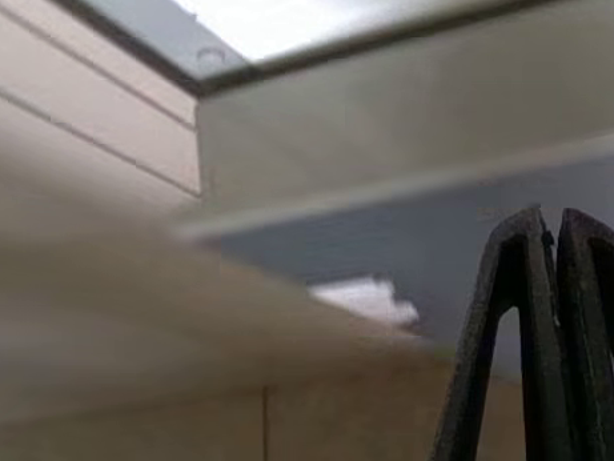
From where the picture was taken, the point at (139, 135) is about 48 centimetres away.
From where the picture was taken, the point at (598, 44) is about 30 centimetres away.
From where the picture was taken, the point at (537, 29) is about 32 centimetres away.
